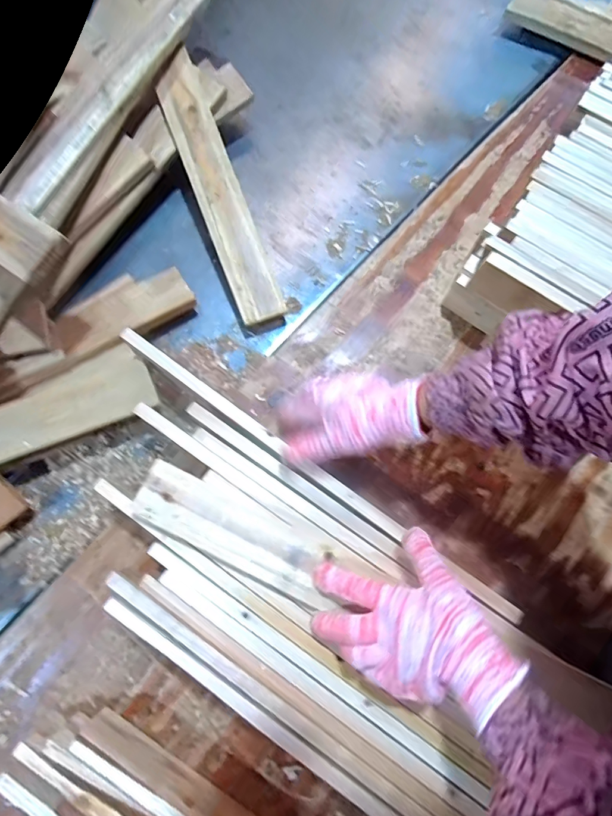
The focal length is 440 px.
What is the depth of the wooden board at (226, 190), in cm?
59.3
